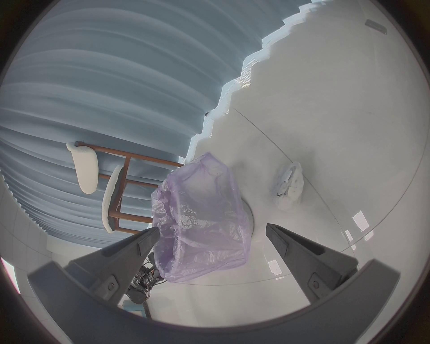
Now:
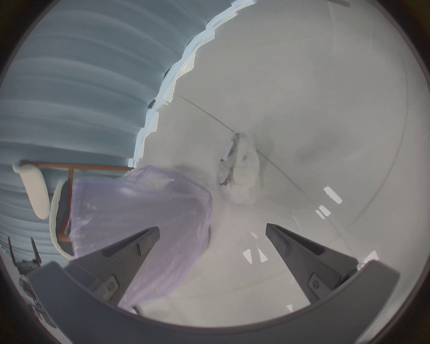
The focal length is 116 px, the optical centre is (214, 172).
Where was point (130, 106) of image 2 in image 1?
[188, 111]
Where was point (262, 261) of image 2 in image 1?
hidden
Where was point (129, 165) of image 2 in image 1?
[180, 162]
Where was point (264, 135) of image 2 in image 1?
[309, 163]
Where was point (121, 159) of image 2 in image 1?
[174, 156]
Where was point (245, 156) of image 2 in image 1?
[296, 180]
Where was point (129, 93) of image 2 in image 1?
[189, 100]
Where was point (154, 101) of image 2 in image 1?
[211, 110]
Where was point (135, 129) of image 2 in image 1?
[191, 133]
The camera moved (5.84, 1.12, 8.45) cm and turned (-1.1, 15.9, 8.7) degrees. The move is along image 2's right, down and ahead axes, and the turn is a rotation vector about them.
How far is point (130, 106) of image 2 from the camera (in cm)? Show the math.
In image 1: (188, 111)
Lens distortion: too large to triangulate
Depth ≈ 43.8 cm
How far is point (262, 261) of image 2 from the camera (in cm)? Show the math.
In image 1: hidden, so can't triangulate
Depth ≈ 17.2 cm
